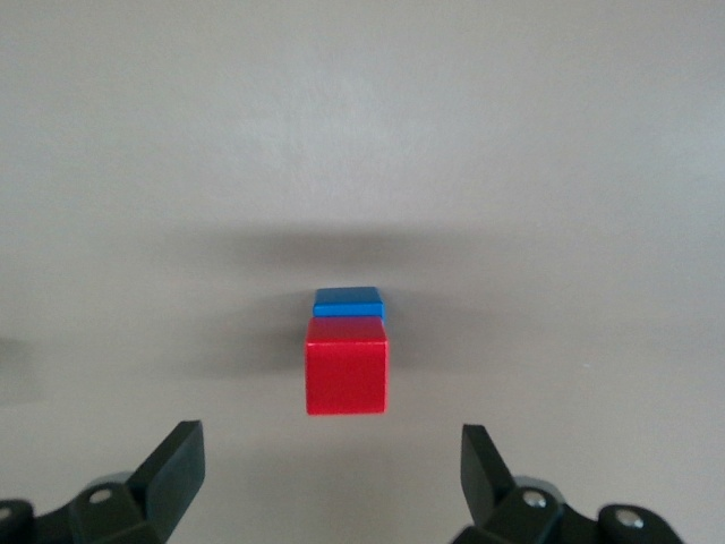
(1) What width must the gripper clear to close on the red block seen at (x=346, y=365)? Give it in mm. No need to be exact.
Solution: 48 mm or so.
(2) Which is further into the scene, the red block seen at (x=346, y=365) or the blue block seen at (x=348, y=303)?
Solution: The blue block is the more distant one.
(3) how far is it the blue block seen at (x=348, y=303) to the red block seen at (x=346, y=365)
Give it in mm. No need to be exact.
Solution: It's about 58 mm.
